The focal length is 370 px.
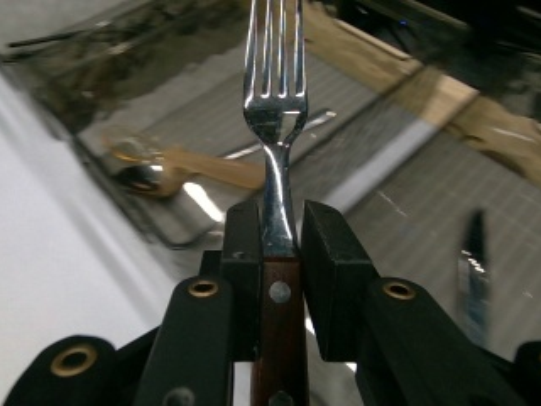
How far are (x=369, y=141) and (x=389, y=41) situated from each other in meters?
0.120

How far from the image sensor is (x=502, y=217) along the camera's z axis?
0.271m

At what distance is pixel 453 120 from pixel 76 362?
0.324m

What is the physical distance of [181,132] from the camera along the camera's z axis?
0.303 m

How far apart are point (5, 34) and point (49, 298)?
28.5cm

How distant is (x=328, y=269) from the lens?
0.073 metres

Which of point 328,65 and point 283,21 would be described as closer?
point 283,21

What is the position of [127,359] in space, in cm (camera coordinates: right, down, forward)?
(-2.4, 2.6, 5.9)

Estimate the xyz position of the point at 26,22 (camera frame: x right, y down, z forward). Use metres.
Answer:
(-0.247, -0.182, 0.351)

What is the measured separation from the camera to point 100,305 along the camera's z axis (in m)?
0.223

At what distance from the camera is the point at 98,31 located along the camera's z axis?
25.9cm

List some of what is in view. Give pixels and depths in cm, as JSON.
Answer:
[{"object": "fork", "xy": [274, 109], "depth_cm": 11.8}]

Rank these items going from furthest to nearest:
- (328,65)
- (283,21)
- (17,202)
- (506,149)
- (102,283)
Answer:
(328,65), (506,149), (17,202), (102,283), (283,21)

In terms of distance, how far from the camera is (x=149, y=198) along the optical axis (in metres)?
0.264

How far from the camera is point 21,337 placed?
0.210 meters

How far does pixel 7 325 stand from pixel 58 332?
0.033 m

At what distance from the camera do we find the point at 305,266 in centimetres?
8.8

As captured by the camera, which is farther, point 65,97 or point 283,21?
point 65,97
